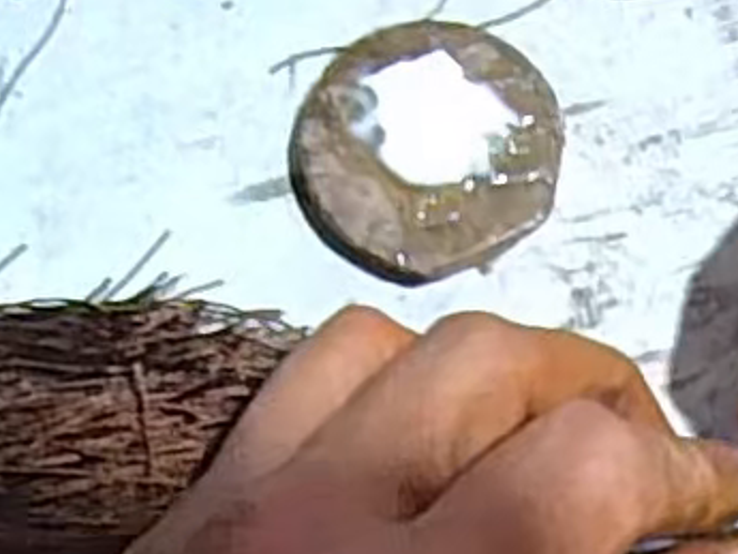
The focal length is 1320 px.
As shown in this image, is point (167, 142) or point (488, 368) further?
point (167, 142)

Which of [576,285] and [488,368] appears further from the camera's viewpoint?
[576,285]

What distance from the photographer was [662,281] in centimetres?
24.2

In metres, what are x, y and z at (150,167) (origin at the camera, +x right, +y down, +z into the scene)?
(-0.042, -0.021, 0.255)

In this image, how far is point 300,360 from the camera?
8.32 inches

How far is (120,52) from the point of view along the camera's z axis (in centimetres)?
26.4

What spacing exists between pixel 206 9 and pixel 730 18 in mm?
105

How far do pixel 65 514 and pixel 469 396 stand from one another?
0.250 feet

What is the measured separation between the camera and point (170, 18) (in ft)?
0.871

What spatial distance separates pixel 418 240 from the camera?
0.776 ft

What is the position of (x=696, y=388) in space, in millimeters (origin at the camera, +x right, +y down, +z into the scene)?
(58, 20, 235)

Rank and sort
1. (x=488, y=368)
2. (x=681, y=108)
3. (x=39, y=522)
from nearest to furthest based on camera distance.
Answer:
(x=488, y=368) → (x=39, y=522) → (x=681, y=108)

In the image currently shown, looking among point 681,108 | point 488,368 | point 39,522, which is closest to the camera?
point 488,368

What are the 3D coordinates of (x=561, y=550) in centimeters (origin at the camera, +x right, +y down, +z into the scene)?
(2.5, 3.6, 17.6)

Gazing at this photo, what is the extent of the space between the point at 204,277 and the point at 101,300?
0.062 feet

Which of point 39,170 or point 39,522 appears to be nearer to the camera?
point 39,522

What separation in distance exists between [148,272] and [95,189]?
22mm

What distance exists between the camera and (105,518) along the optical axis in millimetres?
228

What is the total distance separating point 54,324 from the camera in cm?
24.0

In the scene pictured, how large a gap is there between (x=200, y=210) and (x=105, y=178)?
20mm

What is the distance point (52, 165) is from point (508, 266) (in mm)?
91

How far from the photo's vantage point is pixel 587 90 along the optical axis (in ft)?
0.834

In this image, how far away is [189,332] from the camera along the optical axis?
0.238 m
